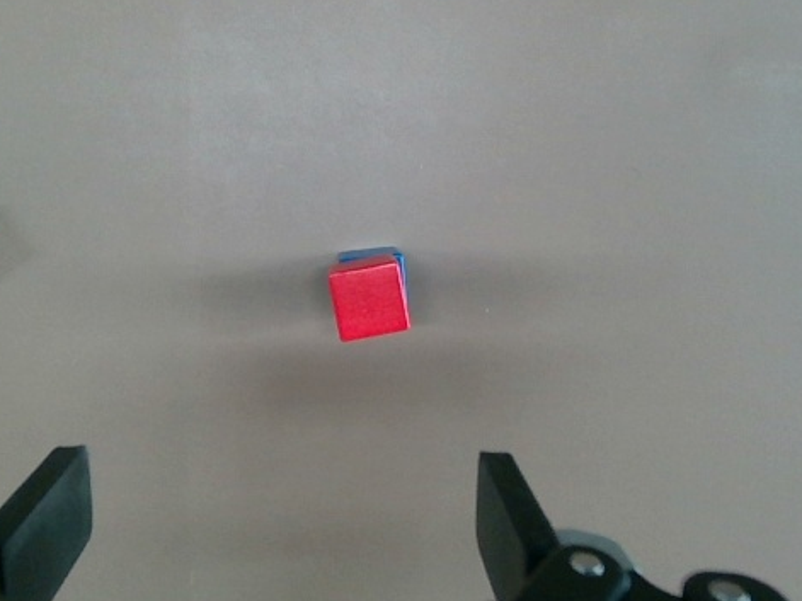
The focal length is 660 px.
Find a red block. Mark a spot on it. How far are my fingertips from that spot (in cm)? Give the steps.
Where the fingertips would meet: pixel (289, 465), depth ≈ 16.4 cm
Red block: pixel (366, 300), depth ≈ 45.1 cm
Ahead = object depth − fingertip depth = 45.1 − 16.4 = 28.7 cm
Right of the fingertips ≈ 3.4 cm
Down from the fingertips ≈ -0.9 cm
Distance = √(ahead² + right² + down²) = √(28.7² + 3.4² + (-0.9)²) = 28.9 cm
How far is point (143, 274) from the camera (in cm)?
55.1
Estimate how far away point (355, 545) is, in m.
0.572
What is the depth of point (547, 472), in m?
0.566
